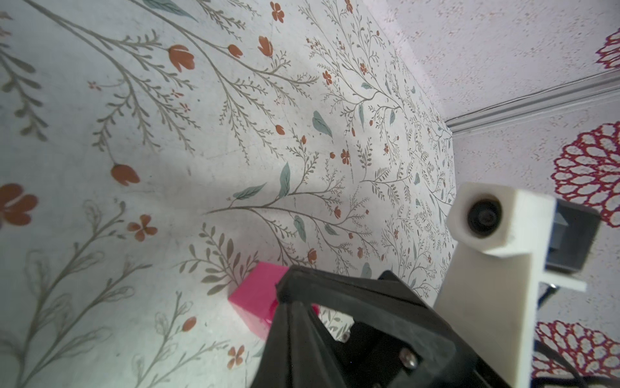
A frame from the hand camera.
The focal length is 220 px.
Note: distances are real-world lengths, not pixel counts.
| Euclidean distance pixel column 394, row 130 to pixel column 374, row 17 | 16 centimetres |
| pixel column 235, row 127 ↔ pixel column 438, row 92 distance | 57 centimetres |
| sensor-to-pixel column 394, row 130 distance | 34 centimetres |
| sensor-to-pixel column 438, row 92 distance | 53 centimetres |
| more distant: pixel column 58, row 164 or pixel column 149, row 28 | pixel column 149, row 28 |
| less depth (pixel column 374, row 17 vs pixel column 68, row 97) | pixel column 68, row 97 |
